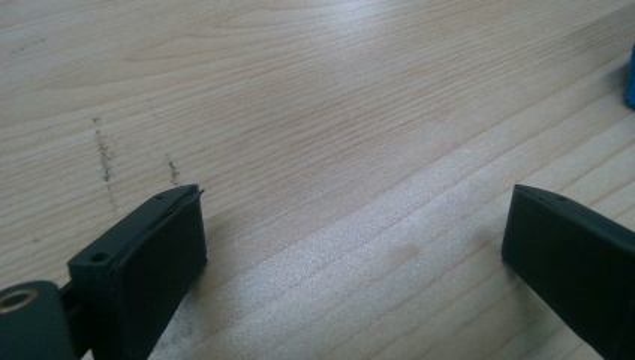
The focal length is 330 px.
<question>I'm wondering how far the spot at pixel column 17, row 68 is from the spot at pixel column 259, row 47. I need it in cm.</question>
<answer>About 10.1 cm.</answer>
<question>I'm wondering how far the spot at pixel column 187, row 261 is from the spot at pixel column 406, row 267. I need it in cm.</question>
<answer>About 6.1 cm.</answer>
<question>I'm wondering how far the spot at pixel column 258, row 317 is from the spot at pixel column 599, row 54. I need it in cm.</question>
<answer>About 16.7 cm.</answer>
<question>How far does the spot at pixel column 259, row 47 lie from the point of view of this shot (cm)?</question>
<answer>About 13.8 cm.</answer>
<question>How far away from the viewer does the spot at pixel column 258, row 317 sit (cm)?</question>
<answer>About 9.0 cm.</answer>
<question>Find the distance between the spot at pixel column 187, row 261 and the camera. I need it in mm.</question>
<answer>About 77 mm.</answer>
